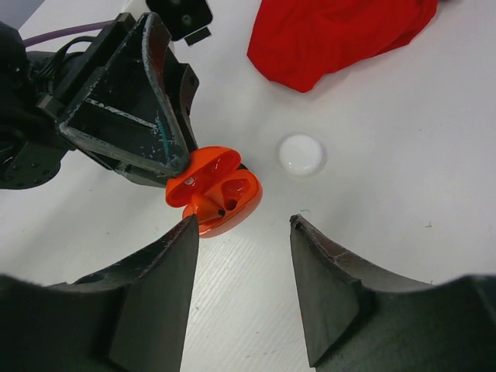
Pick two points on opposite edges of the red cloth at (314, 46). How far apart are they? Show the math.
Actual size ~ 18.9 cm
Opposite edges: (249, 46), (401, 46)
Size in the image = 401 - 249 = 152 px
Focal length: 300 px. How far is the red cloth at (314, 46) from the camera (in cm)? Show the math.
Depth = focal length * actual size / size in the image = 300 * 18.9 / 152 = 37.3 cm
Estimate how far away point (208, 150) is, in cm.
15.9
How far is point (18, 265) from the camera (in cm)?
39.1
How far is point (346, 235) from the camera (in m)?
0.318
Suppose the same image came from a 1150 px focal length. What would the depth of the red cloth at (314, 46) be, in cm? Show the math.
Depth = focal length * actual size / size in the image = 1150 * 18.9 / 152 = 143.0 cm
